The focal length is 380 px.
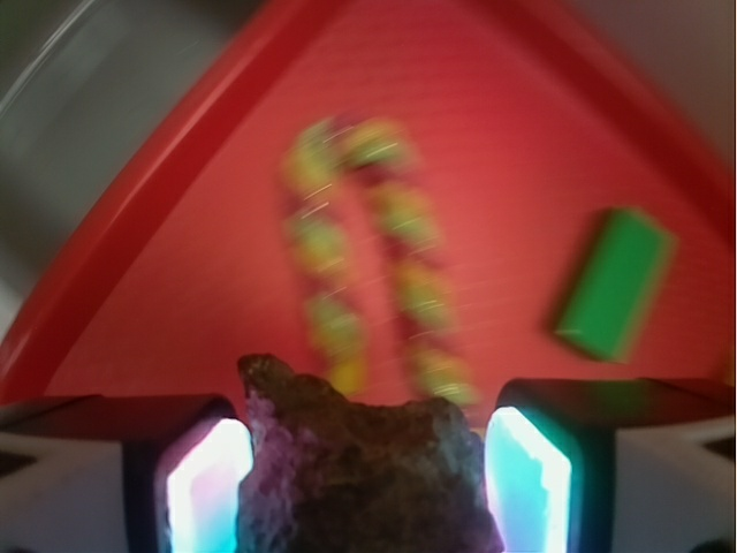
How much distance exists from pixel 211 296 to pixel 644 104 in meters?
0.209

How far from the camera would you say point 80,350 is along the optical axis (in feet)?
0.476

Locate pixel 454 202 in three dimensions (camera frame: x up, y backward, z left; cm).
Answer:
(3.4, -16.2, -4.5)

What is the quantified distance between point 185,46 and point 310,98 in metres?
0.071

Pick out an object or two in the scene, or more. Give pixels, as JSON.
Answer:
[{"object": "rope", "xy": [423, 295]}, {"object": "rock", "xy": [362, 461]}]

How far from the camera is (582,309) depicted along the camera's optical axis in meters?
0.154

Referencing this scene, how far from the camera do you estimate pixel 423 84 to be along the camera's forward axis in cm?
16.2

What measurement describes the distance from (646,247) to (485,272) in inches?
2.87

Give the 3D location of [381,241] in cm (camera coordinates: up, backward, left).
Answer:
(1.7, -15.6, -1.3)

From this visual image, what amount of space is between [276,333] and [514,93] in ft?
0.489

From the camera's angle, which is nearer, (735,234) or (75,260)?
(75,260)

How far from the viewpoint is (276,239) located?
0.504 feet

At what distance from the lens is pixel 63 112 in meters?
0.167

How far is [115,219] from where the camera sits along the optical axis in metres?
0.138

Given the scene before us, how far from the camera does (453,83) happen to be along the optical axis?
0.164 metres

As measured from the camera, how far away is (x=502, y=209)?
165 mm
